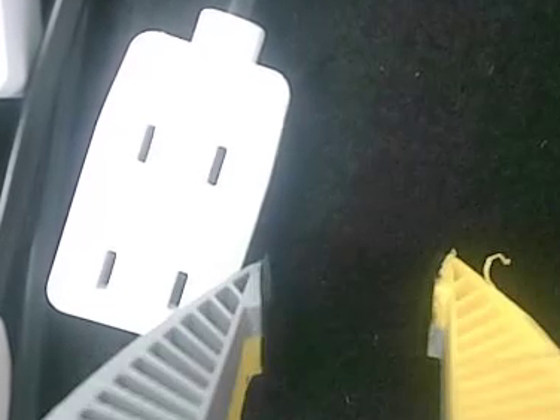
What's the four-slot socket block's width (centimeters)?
It measures about 2.8cm.
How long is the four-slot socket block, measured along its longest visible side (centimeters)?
5.5cm or so.
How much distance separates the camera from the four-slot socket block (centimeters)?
Its depth is about 10.9cm.
